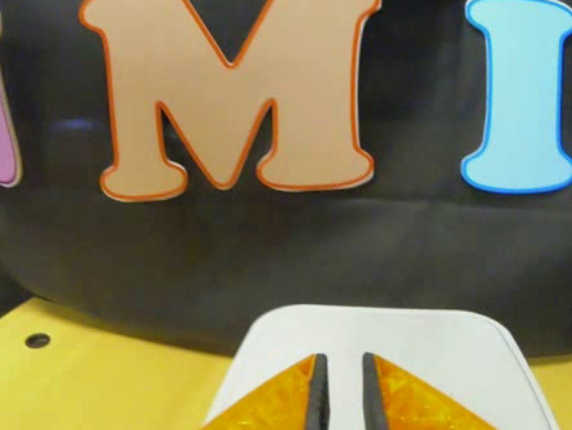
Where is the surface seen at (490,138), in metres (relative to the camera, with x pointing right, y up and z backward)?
(0.260, 0.109, -0.475)

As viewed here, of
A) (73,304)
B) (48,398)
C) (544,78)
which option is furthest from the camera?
(73,304)

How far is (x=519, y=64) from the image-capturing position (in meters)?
0.444

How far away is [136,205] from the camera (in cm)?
53.7

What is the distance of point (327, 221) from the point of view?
1.750ft

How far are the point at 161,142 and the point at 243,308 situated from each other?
28.7cm

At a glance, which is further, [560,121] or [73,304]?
[73,304]

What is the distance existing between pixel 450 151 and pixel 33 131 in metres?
0.573

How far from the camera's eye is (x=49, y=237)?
0.582 metres

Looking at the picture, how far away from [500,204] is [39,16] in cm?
69.2

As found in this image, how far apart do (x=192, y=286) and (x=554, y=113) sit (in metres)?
0.578

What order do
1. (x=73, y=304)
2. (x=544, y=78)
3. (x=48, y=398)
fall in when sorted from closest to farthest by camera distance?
(x=544, y=78), (x=48, y=398), (x=73, y=304)

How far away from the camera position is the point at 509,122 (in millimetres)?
467

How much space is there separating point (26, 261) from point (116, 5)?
0.482 metres

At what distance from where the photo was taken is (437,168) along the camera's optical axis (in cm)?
49.6

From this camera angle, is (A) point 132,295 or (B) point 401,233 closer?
(B) point 401,233

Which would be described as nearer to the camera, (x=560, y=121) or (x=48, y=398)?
(x=560, y=121)

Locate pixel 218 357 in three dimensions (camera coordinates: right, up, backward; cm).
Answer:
(-12.1, -27.4, -66.2)

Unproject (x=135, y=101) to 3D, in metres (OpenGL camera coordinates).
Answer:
(-0.188, 0.150, -0.467)

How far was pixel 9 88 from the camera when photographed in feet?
1.562

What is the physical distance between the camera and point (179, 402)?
54.9cm

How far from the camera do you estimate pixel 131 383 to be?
578 mm

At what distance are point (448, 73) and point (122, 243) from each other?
515mm
